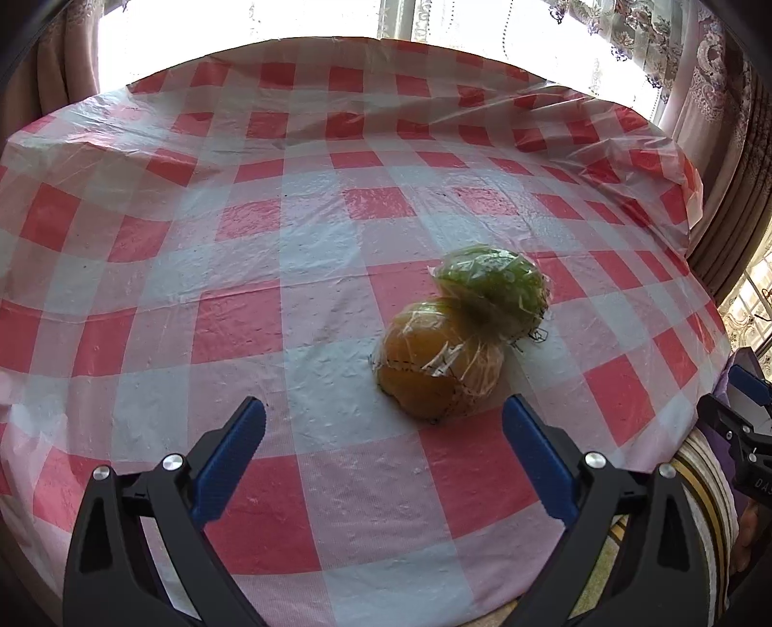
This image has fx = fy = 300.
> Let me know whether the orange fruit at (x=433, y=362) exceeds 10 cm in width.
No.
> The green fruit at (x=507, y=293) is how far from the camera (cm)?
Approximately 11.8 cm.
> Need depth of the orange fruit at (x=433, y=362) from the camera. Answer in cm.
Approximately 12.3 cm.
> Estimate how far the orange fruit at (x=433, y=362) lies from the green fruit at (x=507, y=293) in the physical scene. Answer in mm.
Approximately 43 mm.
